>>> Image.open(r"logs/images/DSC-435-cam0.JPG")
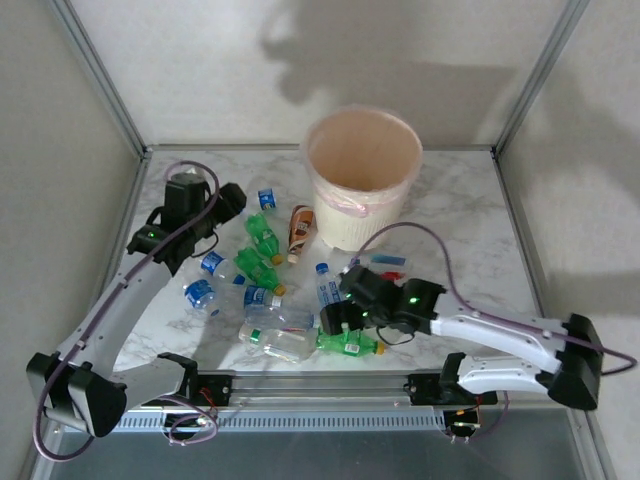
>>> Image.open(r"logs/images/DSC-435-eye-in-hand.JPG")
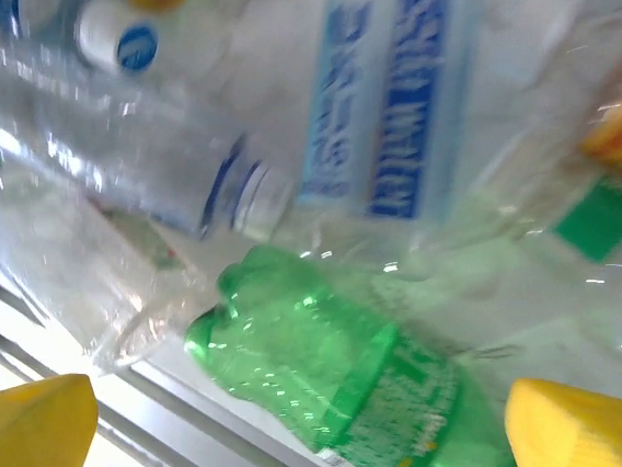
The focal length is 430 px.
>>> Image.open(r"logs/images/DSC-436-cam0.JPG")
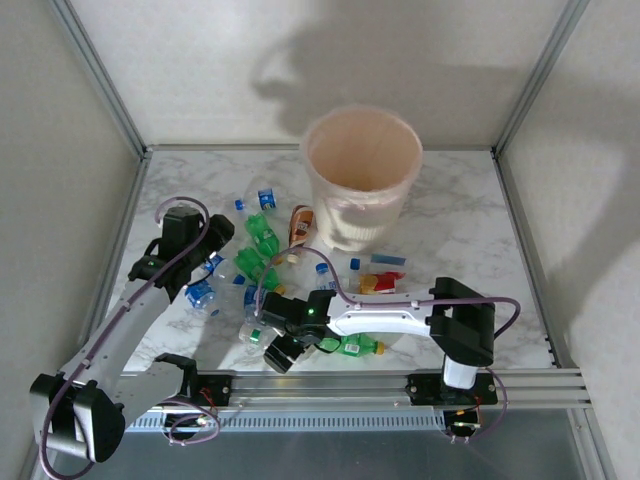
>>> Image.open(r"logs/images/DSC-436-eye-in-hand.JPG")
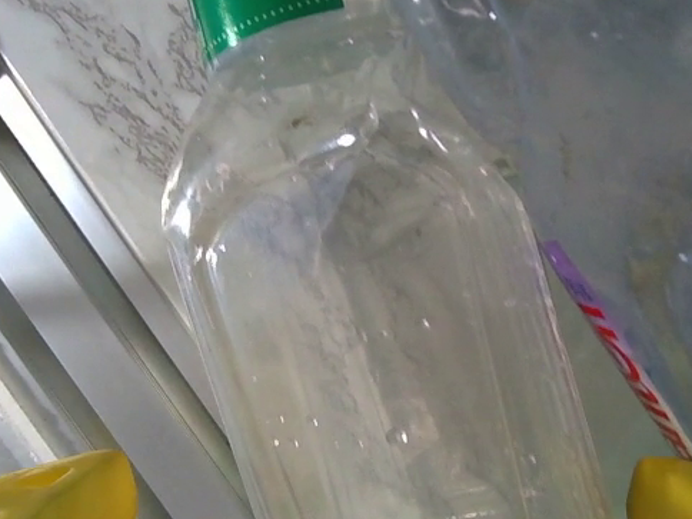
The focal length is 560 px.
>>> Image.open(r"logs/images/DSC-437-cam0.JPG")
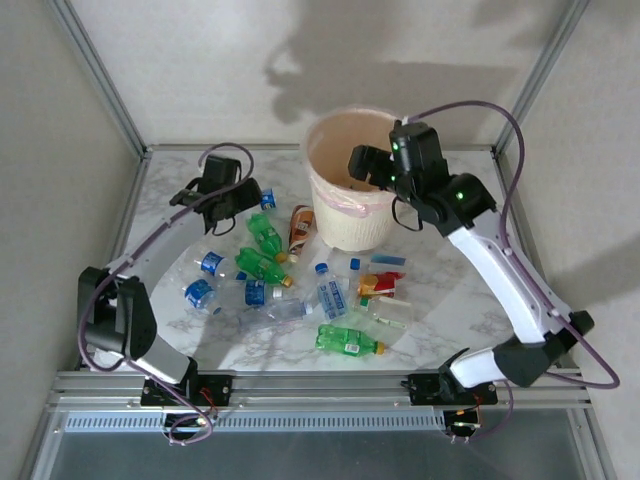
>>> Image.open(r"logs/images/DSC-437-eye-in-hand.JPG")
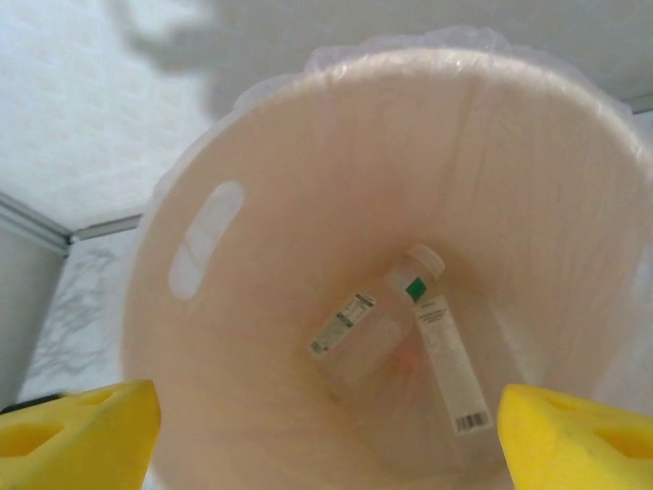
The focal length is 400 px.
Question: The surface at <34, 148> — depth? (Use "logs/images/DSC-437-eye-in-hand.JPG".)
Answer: 0.595 meters.

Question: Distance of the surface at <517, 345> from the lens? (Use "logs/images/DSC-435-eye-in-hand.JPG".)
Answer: 0.189 meters.

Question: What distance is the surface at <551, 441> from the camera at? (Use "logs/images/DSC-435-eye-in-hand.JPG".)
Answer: 0.079 meters.

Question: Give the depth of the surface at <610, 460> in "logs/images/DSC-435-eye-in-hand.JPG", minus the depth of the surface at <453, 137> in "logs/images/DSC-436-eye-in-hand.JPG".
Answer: -0.061 meters.

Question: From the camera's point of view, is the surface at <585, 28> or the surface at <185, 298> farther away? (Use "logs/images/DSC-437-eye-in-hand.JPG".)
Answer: The surface at <585, 28>.

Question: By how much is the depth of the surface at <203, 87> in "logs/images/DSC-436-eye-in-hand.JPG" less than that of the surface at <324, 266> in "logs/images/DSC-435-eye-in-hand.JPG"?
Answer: 0.048 meters.

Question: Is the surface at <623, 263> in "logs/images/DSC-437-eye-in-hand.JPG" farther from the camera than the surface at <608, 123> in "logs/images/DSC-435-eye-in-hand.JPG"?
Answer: Yep.

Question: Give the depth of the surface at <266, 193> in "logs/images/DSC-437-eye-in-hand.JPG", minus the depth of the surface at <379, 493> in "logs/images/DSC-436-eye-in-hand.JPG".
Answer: 0.158 meters.

